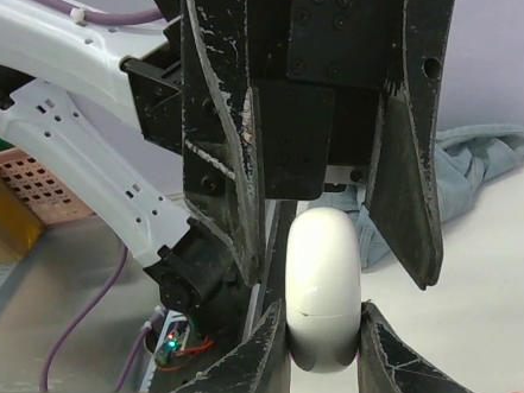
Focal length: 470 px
Measured from the camera, the white earbud is 119 millimetres away.
The overall length of the white earbud works out to 47 millimetres.
The true width of the white earbud is 20 millimetres.
